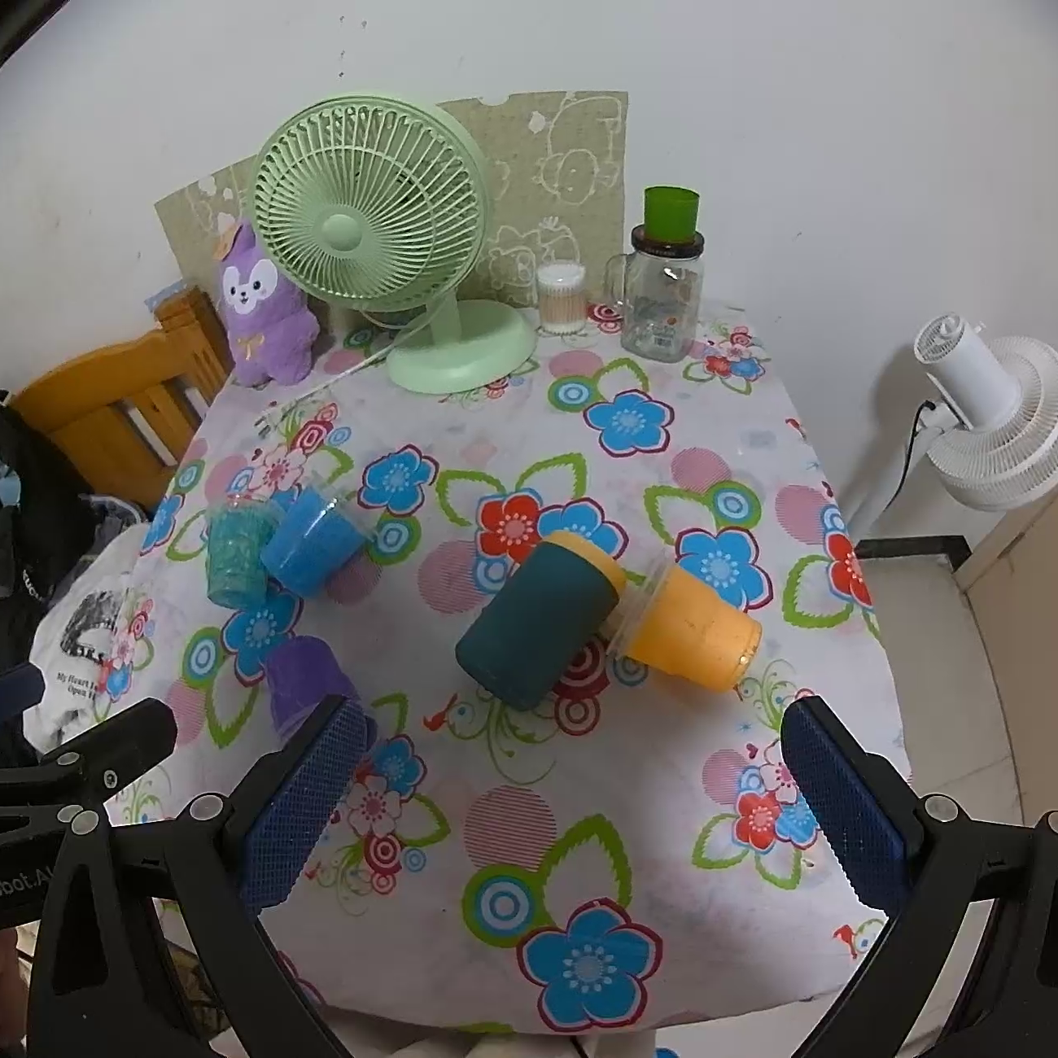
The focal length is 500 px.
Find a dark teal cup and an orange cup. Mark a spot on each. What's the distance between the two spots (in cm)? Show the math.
Dark teal cup: at (539, 622), depth ≈ 29.9 cm
Orange cup: at (690, 628), depth ≈ 28.5 cm
Offset in the image plane ≈ 8.8 cm
Depth offset = 29.9 − 28.5 = 1.4 cm
Total distance = √(offset in the image plane² + depth offset²) = √(8.8² + 1.4²) = 8.9 cm
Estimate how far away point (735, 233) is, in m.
0.504
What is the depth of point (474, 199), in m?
0.304
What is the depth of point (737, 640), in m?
0.285
